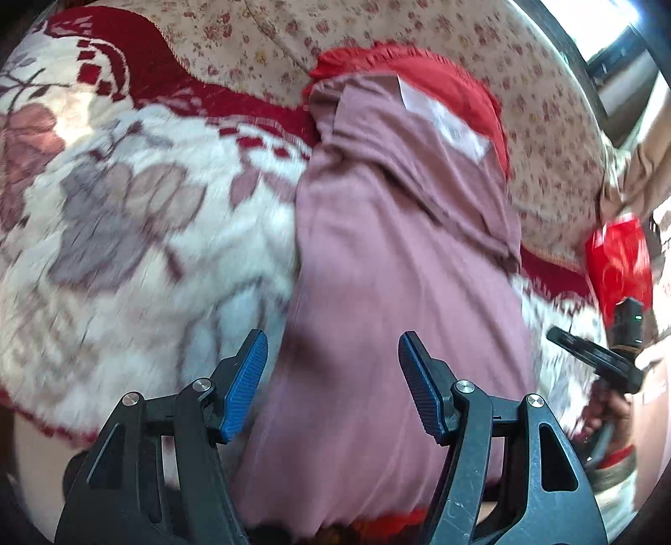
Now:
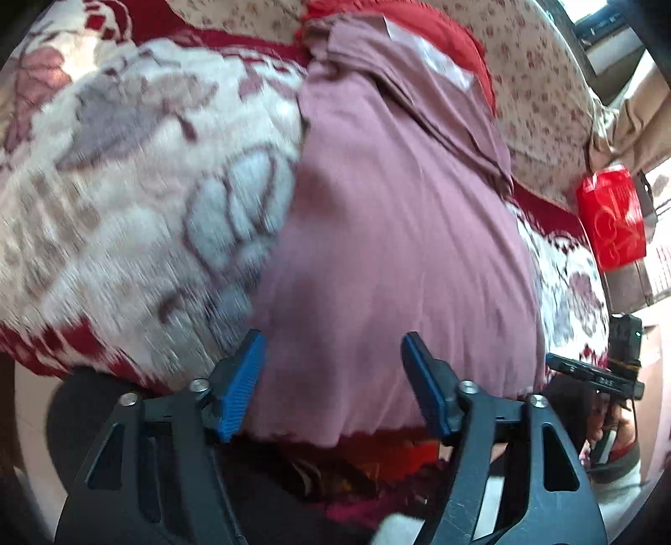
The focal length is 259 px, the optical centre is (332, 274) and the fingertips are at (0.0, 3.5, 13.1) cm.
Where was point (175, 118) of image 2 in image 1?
[158, 243]
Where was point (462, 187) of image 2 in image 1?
[465, 287]
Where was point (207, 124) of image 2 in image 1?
[191, 254]
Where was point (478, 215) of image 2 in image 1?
[479, 315]
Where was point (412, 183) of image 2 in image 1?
[410, 304]
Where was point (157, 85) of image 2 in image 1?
[142, 184]
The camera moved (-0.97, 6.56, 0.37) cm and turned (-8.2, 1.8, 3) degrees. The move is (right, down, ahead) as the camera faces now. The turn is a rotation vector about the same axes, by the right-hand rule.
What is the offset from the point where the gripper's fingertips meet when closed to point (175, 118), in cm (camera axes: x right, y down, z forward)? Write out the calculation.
Same point in image 1: (158, 243)
Lens distortion: too large to triangulate
Depth ~ 11.7 cm
Right of the camera ~ -9.8 cm
Down from the camera ~ -9.8 cm
From the fingertips = (right, down, depth) - fingertips = (-9.8, -9.8, 11.7) - (0.0, 3.5, 13.1) = (-9.8, -13.3, -1.4) cm
Between the fingers? no
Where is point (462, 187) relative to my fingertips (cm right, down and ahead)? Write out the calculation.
Same point in image 1: (465, 287)
Lens distortion: too large to triangulate
Depth ~ 24.9 cm
Right of the camera ~ 14.4 cm
Down from the camera ~ -9.7 cm
From the fingertips = (right, down, depth) - fingertips = (14.4, -9.7, 24.9) - (0.0, 3.5, 13.1) = (14.4, -13.2, 11.8) cm
Between the fingers? no
